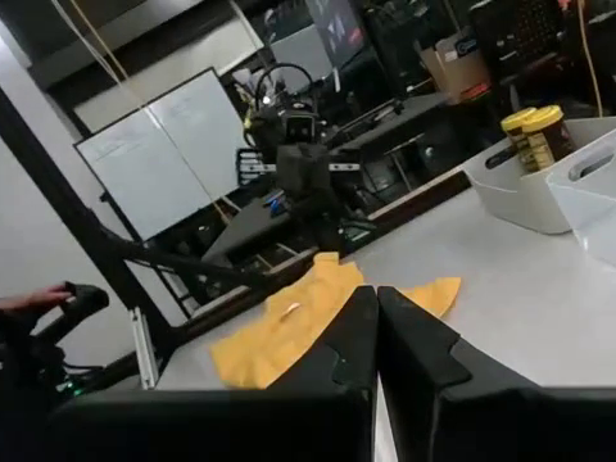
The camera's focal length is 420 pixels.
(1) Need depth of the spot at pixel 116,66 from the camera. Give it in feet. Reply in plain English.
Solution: In this image, the depth of the spot at pixel 116,66 is roughly 9.9ft.
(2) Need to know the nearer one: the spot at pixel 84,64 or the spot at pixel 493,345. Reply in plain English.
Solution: Comparing the spot at pixel 84,64 with the spot at pixel 493,345, the nearer to the camera is the spot at pixel 493,345.
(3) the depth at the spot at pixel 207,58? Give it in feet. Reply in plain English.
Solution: The camera is separated from the spot at pixel 207,58 by 9.9ft.
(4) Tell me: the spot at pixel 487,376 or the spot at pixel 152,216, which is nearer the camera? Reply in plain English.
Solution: When the spot at pixel 487,376 and the spot at pixel 152,216 are compared by distance to the camera, the closer is the spot at pixel 487,376.
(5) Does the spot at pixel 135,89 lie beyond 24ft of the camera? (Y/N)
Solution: N
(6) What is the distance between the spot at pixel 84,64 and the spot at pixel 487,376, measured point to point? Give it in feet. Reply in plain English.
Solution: The distance separating the spot at pixel 84,64 and the spot at pixel 487,376 is roughly 11.6ft.
